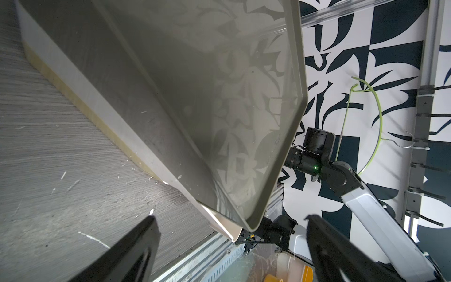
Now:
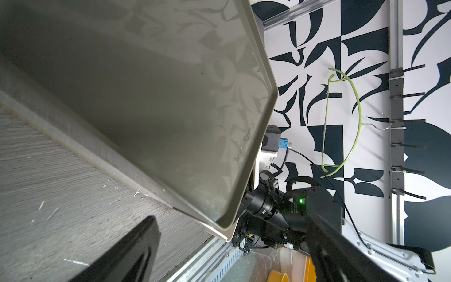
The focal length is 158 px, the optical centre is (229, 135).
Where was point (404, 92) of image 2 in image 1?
[433, 111]
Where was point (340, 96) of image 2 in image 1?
[361, 107]
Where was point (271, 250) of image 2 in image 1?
[269, 253]
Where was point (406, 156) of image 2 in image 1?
[425, 179]
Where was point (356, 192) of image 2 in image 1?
hidden
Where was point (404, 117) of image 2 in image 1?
[429, 137]
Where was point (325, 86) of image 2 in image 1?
[346, 95]
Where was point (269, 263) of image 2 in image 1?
[266, 266]
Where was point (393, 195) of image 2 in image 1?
[406, 217]
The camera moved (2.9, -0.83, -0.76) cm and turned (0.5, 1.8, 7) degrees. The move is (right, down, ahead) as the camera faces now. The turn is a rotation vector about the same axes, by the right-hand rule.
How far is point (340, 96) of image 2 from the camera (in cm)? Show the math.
Same point in image 1: (361, 107)
Lens distortion: small
Without the rotation = (361, 107) rotated by (-0.5, -1.8, -7) degrees = (348, 94)
Disparity in x = 348 − 340 = 8 px, too small to triangulate
Estimated depth ≈ 64.3 cm
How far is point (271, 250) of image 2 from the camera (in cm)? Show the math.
Same point in image 1: (269, 253)
Lens distortion: small, but non-square pixels can throw off triangulation
Estimated depth ≈ 74.5 cm
